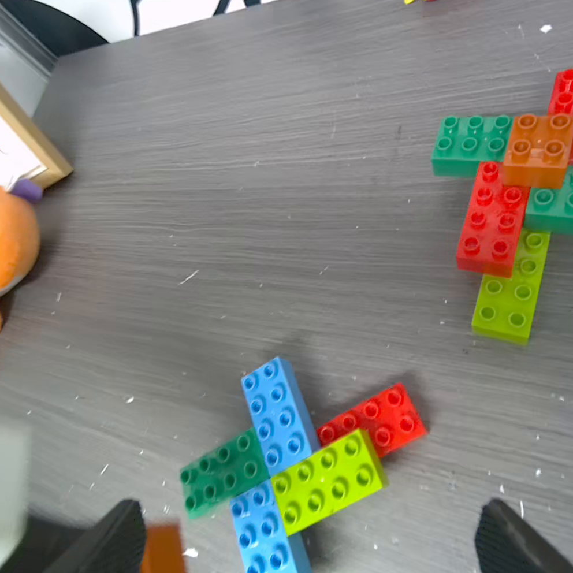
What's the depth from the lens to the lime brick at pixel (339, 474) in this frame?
approx. 8.8 in
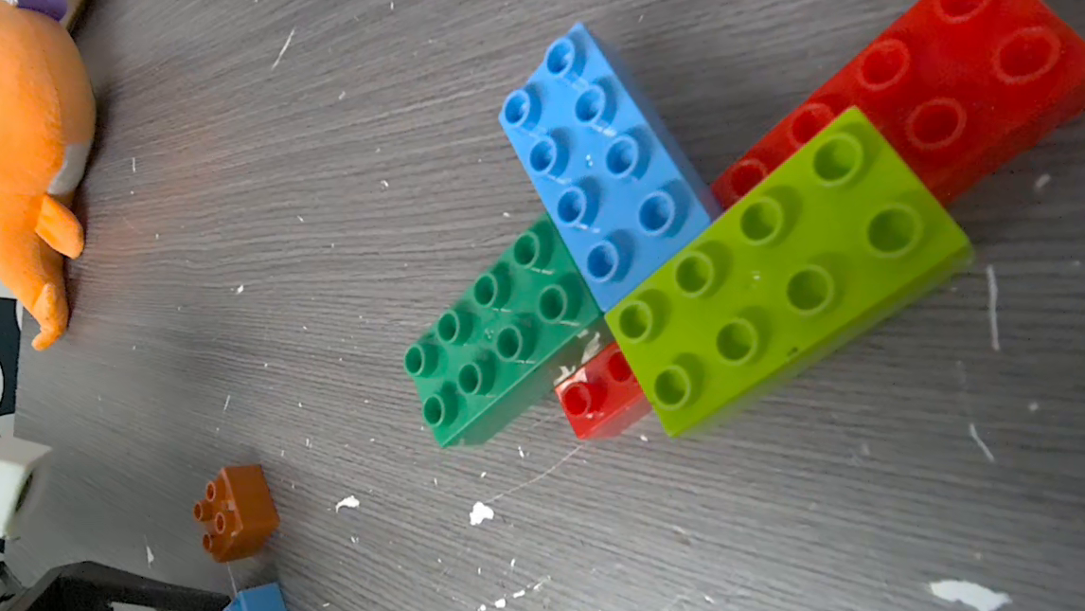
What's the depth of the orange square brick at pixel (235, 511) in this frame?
approx. 11.9 in
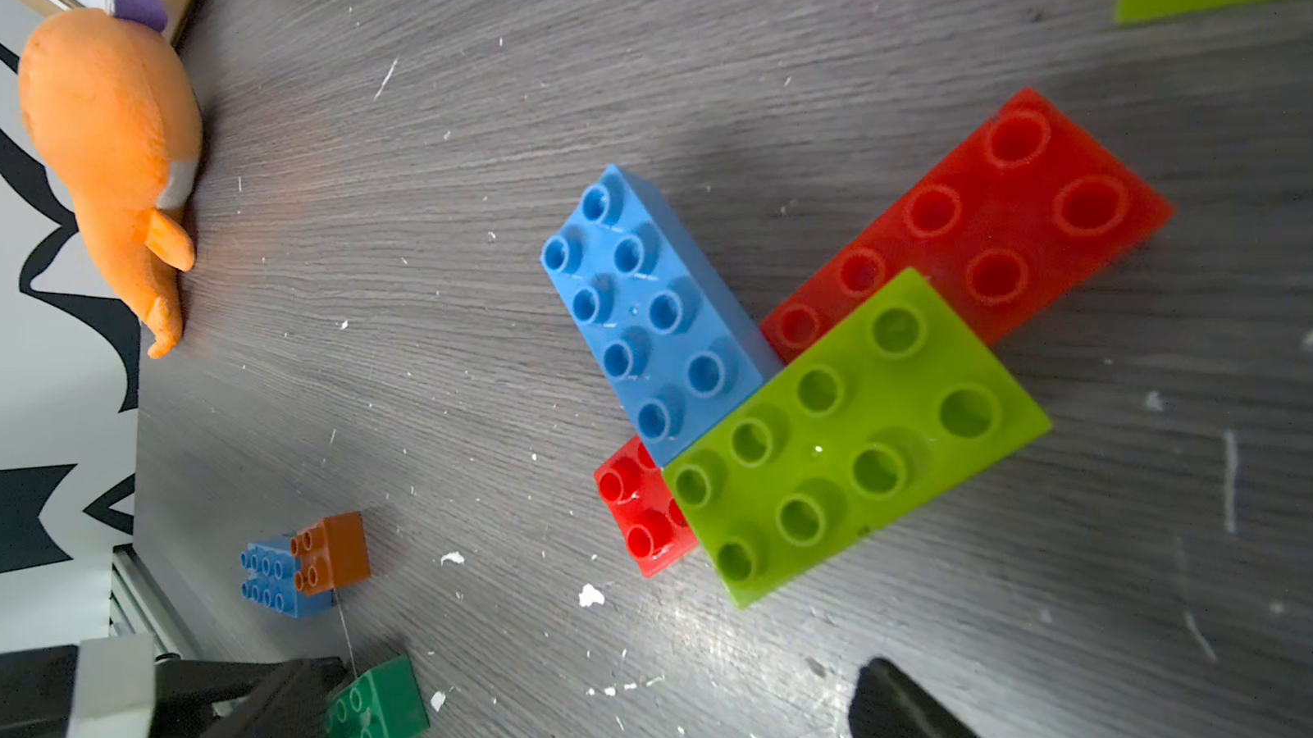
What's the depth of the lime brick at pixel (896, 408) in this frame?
approx. 3.7 in
